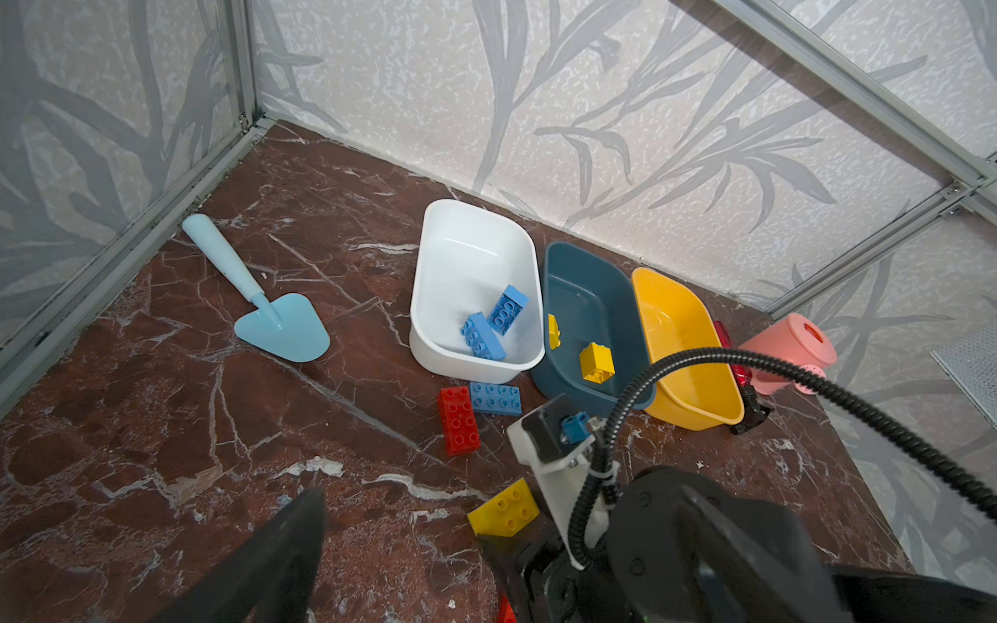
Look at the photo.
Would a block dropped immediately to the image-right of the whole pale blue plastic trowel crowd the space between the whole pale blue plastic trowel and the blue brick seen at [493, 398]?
Yes.
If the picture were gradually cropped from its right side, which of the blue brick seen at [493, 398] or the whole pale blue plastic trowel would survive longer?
The whole pale blue plastic trowel.
